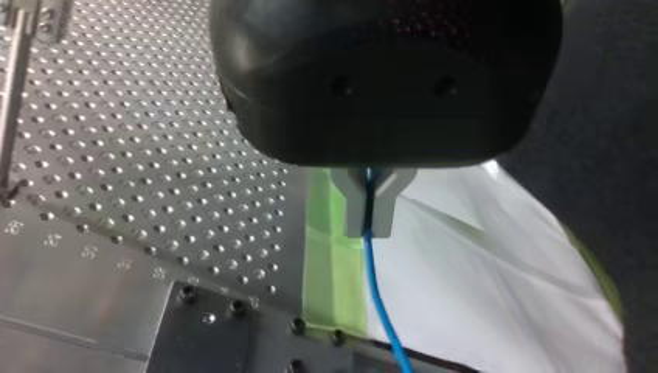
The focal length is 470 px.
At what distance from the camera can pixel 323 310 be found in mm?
327

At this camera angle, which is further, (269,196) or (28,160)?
(269,196)

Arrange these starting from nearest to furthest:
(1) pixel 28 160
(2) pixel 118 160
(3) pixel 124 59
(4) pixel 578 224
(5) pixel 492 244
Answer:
(1) pixel 28 160 → (2) pixel 118 160 → (3) pixel 124 59 → (5) pixel 492 244 → (4) pixel 578 224

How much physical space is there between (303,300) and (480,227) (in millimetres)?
305

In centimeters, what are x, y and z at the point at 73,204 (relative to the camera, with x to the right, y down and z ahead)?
(-15.8, 0.2, 28.8)

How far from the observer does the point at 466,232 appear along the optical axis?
54.3 cm

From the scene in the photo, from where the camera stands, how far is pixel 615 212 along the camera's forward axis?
0.650 metres

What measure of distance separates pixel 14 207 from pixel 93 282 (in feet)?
0.211

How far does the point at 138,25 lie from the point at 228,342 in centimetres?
36.8

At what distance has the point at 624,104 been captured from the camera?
2.139 ft

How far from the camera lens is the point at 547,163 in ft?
2.389

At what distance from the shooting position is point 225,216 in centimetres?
34.5

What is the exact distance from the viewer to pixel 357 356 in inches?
12.39

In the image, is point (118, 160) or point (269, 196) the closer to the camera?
point (118, 160)

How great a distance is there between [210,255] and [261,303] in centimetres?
4.7

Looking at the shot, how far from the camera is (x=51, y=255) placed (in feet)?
0.842

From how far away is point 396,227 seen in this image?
0.458 meters

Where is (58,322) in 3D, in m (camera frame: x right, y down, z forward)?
(-0.136, 0.060, 0.233)

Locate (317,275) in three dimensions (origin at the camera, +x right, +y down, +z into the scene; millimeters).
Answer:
(-13, 55, 349)

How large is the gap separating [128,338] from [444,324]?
24.6 cm

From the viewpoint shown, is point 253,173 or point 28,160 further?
point 253,173

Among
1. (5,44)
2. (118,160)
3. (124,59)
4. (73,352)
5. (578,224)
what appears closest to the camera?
(73,352)

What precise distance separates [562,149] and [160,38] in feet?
1.891
